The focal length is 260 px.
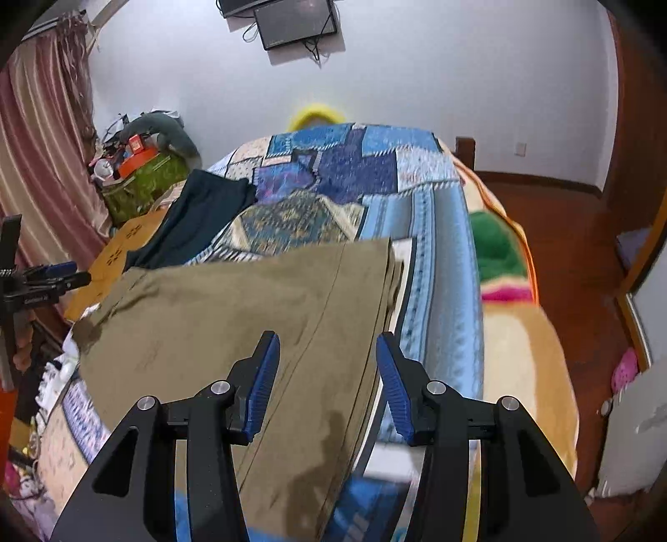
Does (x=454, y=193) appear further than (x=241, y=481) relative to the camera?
Yes

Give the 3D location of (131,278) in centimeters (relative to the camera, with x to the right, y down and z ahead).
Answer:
(-29.1, 0.2, 30.4)

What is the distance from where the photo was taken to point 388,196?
0.46 meters

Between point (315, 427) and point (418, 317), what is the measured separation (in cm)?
14.6

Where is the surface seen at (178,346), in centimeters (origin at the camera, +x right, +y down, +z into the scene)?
(-14.4, 6.8, 21.5)

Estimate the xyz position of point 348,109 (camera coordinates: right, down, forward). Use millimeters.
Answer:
(125, -922, 1197)

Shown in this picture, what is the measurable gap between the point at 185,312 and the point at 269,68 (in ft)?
4.72

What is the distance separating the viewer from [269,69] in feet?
3.45

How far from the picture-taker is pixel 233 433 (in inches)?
2.38

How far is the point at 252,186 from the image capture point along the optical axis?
54.9cm

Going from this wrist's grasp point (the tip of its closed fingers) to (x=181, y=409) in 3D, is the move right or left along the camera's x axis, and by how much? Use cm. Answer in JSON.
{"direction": "left", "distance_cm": 4.8}

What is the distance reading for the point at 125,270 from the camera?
0.44 meters

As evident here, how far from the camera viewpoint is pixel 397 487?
0.427 ft

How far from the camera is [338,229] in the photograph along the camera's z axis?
422 mm

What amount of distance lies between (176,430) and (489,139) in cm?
171.3

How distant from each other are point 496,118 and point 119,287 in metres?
1.74

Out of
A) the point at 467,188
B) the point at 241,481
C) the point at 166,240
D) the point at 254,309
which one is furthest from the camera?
the point at 166,240

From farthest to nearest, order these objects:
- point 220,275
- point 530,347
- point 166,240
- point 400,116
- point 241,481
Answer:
point 400,116 → point 166,240 → point 220,275 → point 530,347 → point 241,481

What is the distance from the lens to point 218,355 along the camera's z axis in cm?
21.6

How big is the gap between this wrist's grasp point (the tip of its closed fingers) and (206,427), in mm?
81

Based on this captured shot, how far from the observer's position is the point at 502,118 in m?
1.01

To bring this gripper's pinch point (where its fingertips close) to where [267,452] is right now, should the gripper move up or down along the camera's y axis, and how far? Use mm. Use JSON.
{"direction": "down", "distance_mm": 92}

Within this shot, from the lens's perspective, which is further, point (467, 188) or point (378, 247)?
point (467, 188)

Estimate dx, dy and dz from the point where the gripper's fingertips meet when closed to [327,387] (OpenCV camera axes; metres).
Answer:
(0.000, 0.056, 0.073)

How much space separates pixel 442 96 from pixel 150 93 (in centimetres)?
187.1

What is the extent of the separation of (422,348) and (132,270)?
1.346 ft

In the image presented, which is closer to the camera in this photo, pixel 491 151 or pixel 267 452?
pixel 267 452
